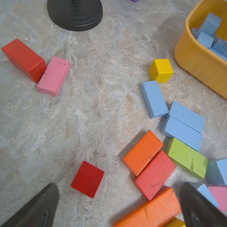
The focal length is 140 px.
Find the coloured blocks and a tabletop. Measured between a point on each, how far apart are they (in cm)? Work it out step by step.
Coloured blocks: at (142, 152), depth ≈ 19.2 cm
Tabletop: at (77, 117), depth ≈ 21.1 cm
Difference in the image plane ≈ 10.5 cm
Depth difference = 21.1 - 19.2 = 1.9 cm
Total distance = √(difference in the image plane² + depth difference²) = √(10.5² + 1.9²) = 10.7 cm
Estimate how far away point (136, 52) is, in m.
0.276
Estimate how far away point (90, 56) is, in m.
0.256
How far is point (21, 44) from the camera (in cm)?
21.0
